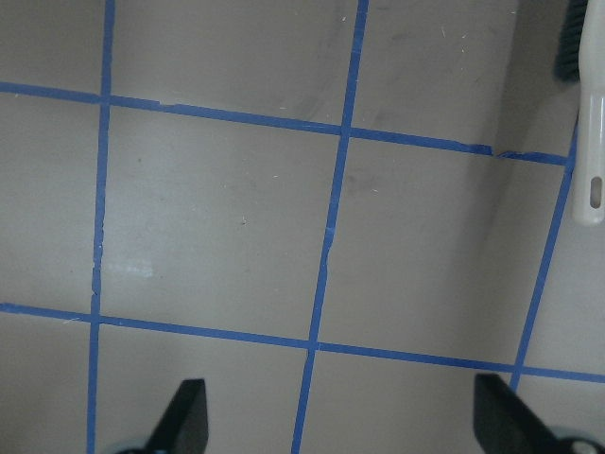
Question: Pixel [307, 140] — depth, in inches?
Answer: 17.7 in.

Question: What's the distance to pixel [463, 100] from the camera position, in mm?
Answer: 442 mm.

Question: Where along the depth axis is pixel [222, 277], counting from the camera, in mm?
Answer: 479 mm.

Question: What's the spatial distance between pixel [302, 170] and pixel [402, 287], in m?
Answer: 0.168 m.

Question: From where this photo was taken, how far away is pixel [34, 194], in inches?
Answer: 18.1 in.

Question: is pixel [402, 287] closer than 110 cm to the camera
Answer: Yes.

